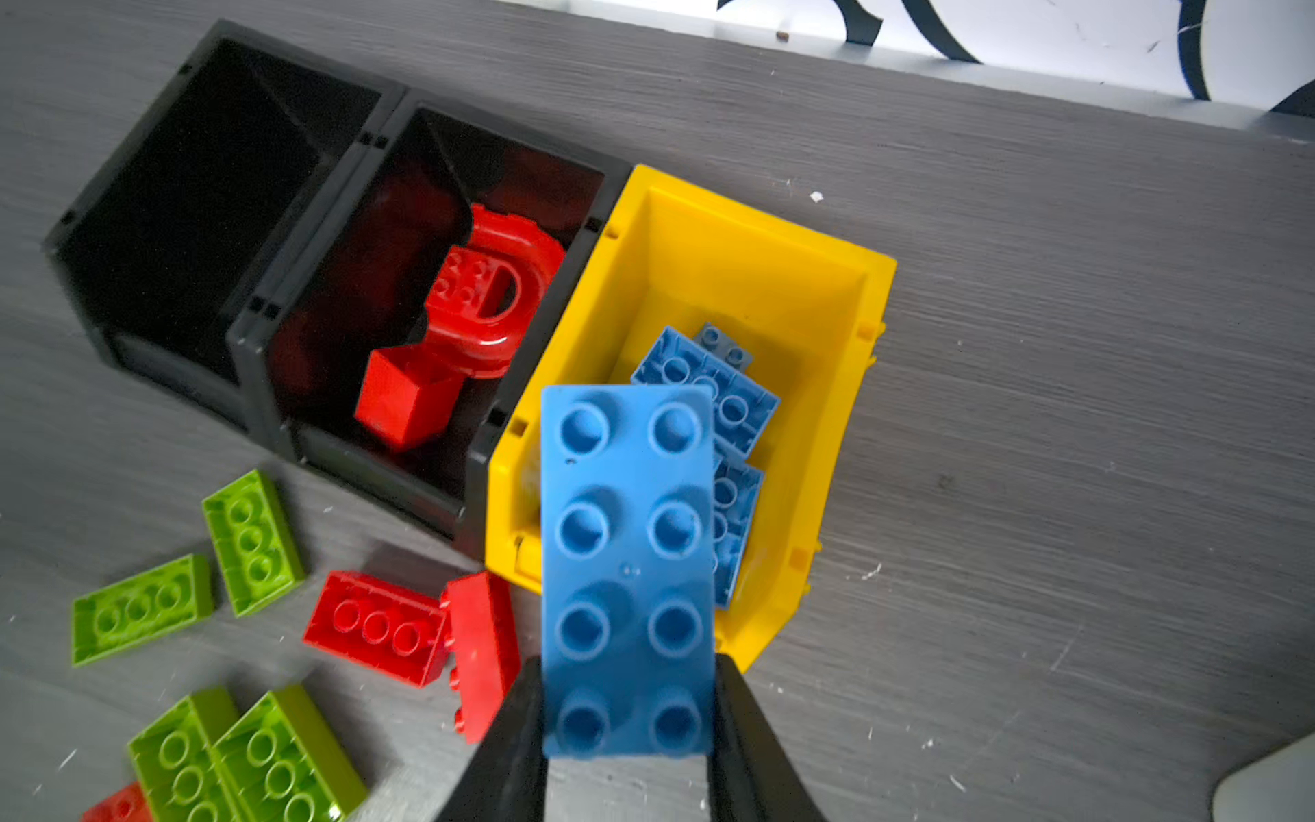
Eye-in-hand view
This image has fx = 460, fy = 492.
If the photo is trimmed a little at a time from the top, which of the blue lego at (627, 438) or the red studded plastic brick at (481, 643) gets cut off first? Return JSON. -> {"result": "the blue lego"}
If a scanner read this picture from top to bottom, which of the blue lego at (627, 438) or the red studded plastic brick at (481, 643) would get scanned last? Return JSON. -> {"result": "the red studded plastic brick"}
